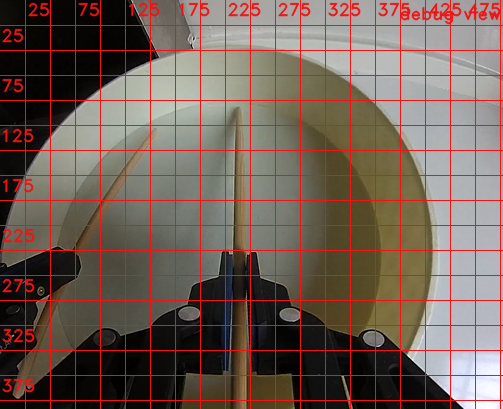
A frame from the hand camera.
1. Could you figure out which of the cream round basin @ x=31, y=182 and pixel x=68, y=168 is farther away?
Pixel x=68, y=168.
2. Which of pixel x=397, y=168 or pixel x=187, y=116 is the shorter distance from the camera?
Pixel x=397, y=168.
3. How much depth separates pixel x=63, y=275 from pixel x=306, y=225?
0.049 metres.
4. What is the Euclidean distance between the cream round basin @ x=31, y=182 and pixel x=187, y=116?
0.152 metres.
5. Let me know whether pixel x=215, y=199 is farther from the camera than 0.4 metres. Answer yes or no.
No.
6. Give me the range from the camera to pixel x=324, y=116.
0.182 metres.
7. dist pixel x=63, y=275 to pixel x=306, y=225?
0.152 metres.
